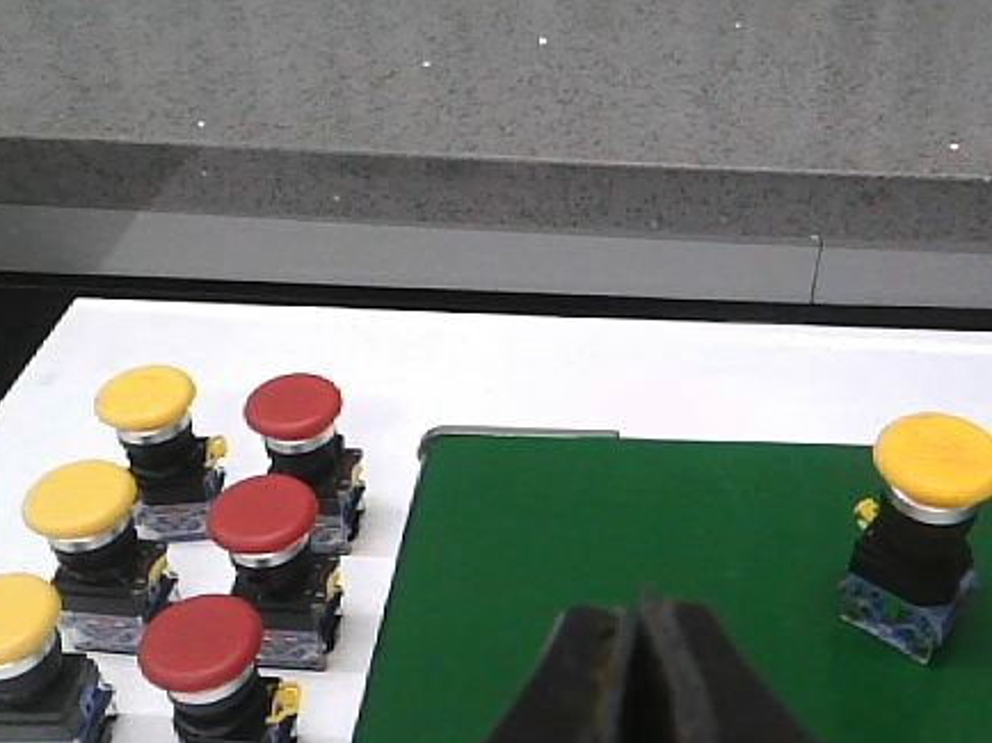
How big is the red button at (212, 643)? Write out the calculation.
Actual size ≈ 3.7 cm
Endpoints: (142, 643), (261, 643)
Size in the image = 261 − 142 = 119 px
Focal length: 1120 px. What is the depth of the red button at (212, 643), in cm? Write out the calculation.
Depth = focal length × actual size ÷ size in the image = 1120 × 3.7 ÷ 119 = 34.8 cm
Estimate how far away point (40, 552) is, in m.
0.488
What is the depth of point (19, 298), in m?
0.647
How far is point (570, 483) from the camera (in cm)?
42.4
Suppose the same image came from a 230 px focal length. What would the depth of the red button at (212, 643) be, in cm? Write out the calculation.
Depth = focal length × actual size ÷ size in the image = 230 × 3.7 ÷ 119 = 7.2 cm
